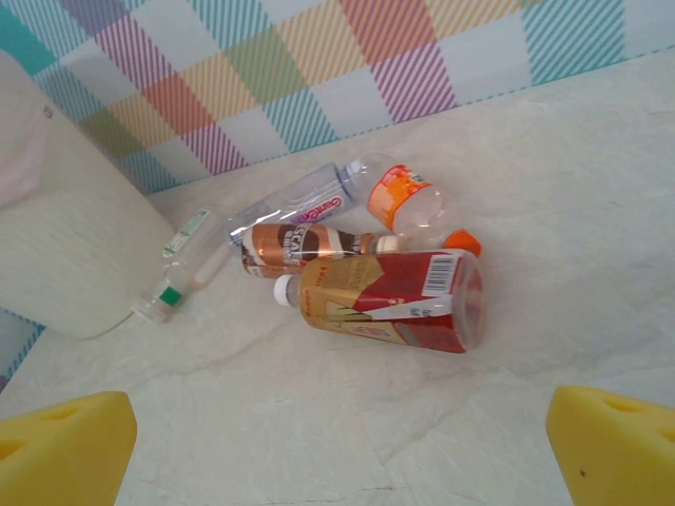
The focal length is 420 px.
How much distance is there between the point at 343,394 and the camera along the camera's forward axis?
0.339m

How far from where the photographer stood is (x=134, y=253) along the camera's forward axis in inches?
21.42

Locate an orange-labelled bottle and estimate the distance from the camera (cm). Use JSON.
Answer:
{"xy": [406, 195], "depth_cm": 37.2}

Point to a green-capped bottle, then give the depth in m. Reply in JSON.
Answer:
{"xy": [174, 279], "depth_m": 0.500}

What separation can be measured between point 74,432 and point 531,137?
44.7cm

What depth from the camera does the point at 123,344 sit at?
53.1 centimetres

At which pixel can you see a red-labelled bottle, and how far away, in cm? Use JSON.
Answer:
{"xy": [390, 300], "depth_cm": 29.5}

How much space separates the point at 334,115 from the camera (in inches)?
22.87

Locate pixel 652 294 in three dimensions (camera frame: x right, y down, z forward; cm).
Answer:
(21.5, 2.7, 27.6)

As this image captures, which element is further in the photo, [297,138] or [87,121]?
[87,121]

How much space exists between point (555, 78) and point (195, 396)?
0.525 meters

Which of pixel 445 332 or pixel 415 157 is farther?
pixel 415 157

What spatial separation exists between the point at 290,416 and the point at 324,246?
0.153 m

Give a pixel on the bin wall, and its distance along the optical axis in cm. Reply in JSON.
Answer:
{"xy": [63, 242], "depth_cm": 47.3}

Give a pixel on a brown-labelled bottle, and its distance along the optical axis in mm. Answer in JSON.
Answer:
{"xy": [306, 245], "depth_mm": 393}

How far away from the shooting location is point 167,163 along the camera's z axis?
2.445 feet

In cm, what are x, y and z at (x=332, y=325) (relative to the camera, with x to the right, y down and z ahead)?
(0.0, 5.7, 33.7)

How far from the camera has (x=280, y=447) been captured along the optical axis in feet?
1.104

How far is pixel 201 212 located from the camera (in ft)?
1.711

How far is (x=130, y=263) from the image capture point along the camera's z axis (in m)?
0.541

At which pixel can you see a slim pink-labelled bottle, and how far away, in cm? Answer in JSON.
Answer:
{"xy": [306, 205], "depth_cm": 45.6}

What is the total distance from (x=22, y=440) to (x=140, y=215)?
548 mm

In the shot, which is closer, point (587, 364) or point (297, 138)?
point (587, 364)
